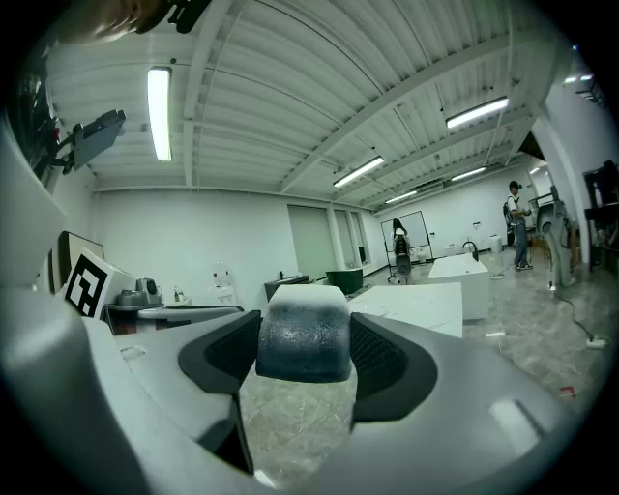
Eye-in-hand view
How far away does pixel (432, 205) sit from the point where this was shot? 470.6in
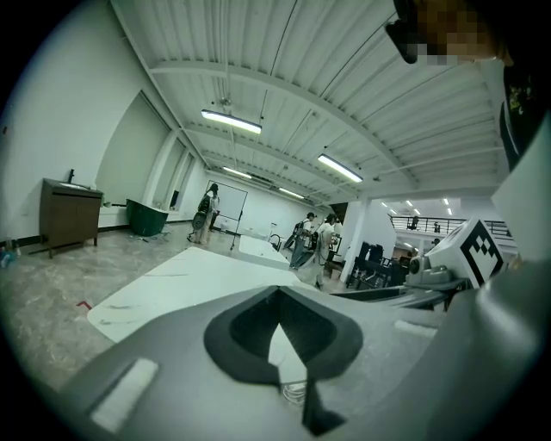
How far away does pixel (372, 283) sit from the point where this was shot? 296.9in
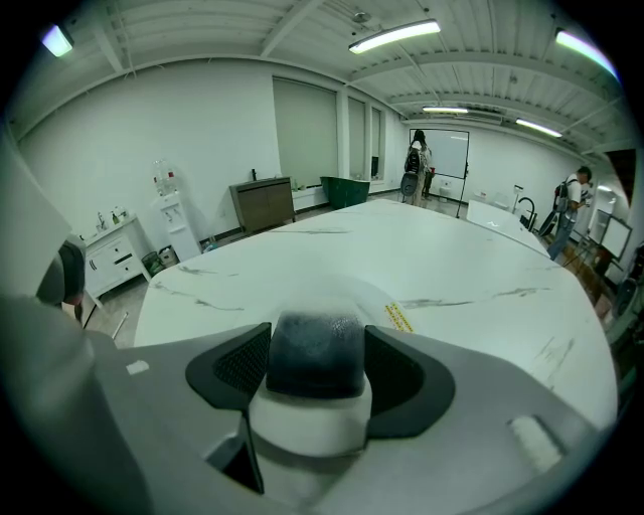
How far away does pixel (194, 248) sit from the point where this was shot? 194.6in
